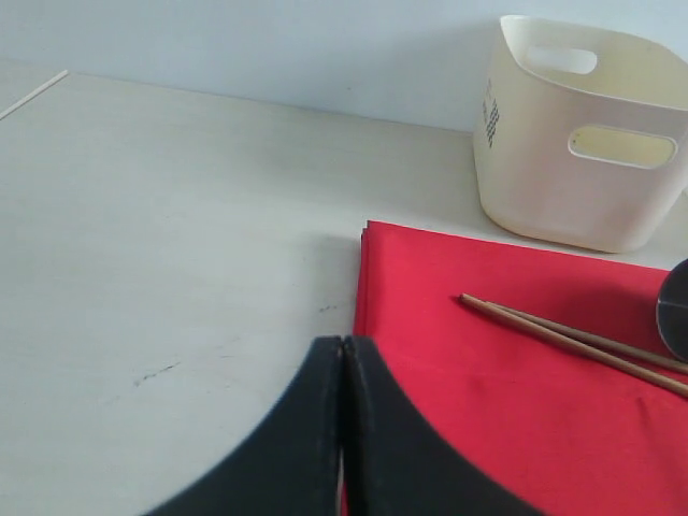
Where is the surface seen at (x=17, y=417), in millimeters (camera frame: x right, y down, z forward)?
(-176, 99, 289)

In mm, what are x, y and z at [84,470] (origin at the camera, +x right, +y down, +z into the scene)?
(-130, 120, 271)

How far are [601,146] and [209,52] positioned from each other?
461mm

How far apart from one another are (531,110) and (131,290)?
1.115ft

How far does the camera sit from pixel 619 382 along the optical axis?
1.172 feet

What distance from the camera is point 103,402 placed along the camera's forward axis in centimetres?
30.3

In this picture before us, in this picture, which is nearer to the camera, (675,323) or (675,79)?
(675,323)

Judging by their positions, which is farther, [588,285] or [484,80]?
[484,80]

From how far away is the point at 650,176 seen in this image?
0.430 m

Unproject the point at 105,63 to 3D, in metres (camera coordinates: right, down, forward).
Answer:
(-0.292, -0.211, 0.660)

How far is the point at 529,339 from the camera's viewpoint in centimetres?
37.6

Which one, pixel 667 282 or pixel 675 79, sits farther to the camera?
pixel 675 79

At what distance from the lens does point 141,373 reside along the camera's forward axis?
12.65 inches

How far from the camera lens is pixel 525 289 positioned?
415mm

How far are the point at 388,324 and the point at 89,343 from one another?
0.191 metres

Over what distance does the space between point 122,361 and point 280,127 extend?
363 mm

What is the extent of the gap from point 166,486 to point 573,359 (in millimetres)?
270

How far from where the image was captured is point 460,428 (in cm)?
30.7

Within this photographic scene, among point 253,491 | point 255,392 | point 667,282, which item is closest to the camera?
point 253,491

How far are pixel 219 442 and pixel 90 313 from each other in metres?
0.133

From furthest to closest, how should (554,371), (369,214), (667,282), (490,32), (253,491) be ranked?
(490,32) → (369,214) → (667,282) → (554,371) → (253,491)

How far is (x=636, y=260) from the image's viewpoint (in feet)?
1.587

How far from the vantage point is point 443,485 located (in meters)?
0.065
